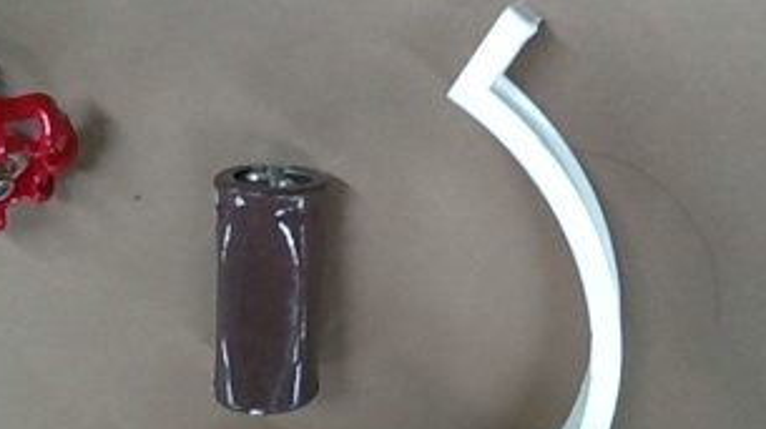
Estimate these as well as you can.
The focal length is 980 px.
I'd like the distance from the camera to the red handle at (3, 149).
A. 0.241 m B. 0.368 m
A
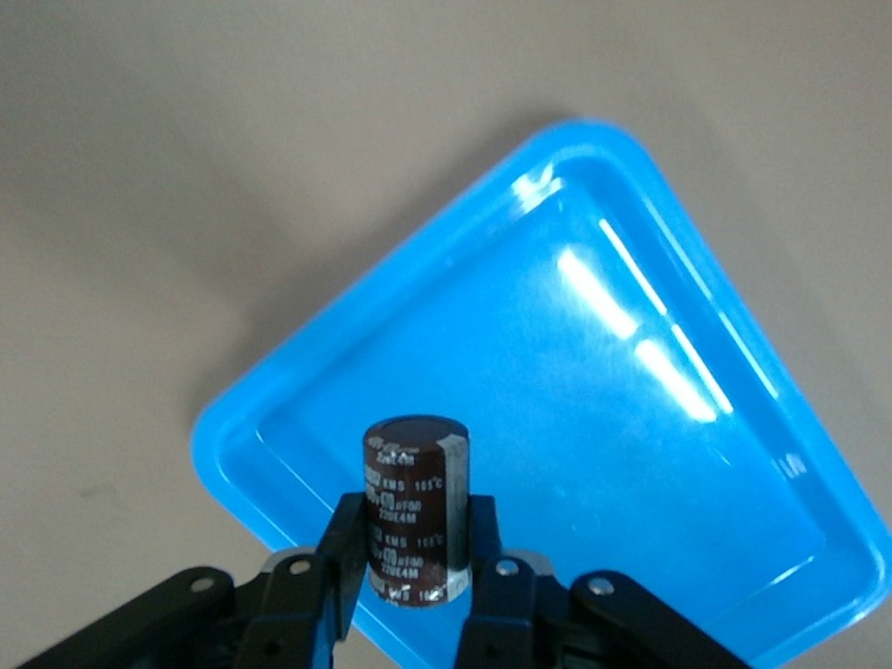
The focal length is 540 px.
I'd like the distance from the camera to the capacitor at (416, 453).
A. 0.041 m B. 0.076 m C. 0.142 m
C
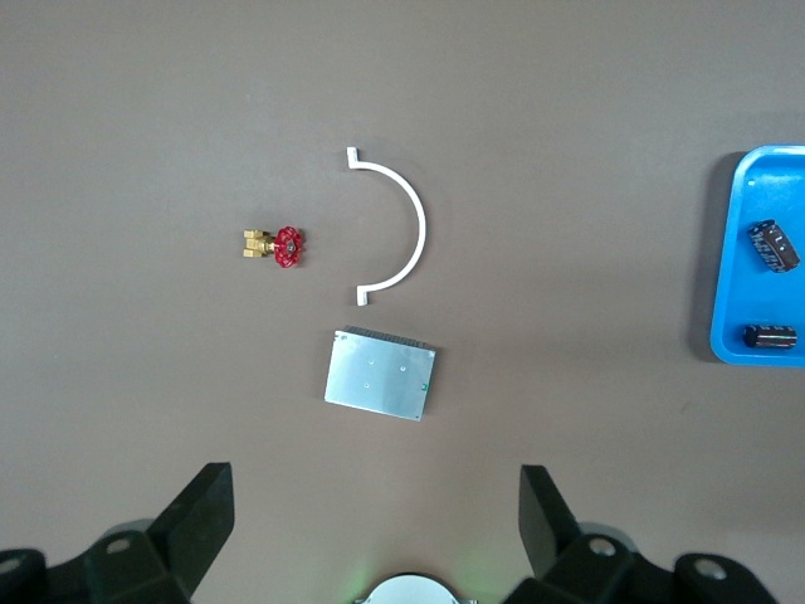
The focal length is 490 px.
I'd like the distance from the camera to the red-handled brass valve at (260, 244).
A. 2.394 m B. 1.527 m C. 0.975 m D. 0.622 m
D
